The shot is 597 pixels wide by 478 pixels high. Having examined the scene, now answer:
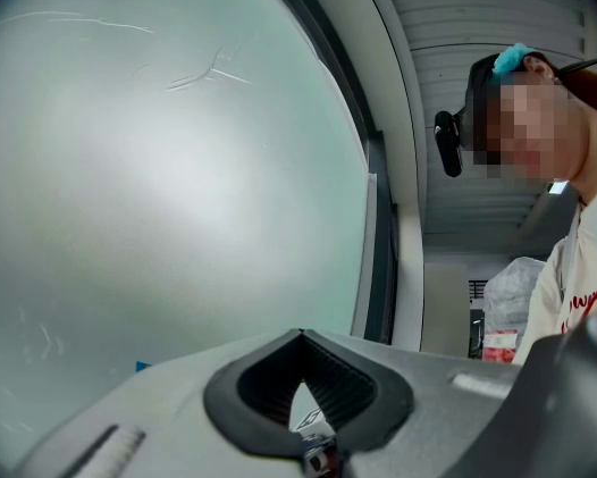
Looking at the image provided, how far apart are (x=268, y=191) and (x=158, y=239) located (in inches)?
7.17

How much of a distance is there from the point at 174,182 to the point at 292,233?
0.219m

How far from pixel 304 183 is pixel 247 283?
0.252 metres

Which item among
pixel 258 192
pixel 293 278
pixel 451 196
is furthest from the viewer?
pixel 451 196

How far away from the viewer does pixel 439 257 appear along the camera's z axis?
2571mm

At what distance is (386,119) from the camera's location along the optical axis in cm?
109.2

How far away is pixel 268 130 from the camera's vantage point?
0.929 ft

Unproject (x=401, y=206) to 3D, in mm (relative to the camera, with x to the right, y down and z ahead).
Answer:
(1216, -398, 1833)

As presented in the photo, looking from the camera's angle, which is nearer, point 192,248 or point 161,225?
point 161,225

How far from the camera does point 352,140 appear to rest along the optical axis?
2.512ft

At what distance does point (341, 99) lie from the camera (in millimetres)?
636

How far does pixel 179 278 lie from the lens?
16.1 cm

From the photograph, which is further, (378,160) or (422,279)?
(422,279)

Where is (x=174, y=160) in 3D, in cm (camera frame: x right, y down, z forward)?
(-13.8, -8.8, 15.7)

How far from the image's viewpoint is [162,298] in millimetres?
144

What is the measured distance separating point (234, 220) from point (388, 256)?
30.40 inches

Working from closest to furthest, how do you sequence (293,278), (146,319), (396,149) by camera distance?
(146,319) < (293,278) < (396,149)

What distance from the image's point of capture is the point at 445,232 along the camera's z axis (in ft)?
7.607

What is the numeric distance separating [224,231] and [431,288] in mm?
1747

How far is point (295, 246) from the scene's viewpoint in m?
0.339

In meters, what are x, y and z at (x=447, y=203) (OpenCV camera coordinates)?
(2.018, -0.493, 1.858)

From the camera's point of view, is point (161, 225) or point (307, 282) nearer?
point (161, 225)

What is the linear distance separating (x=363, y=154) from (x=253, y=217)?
86.7 cm
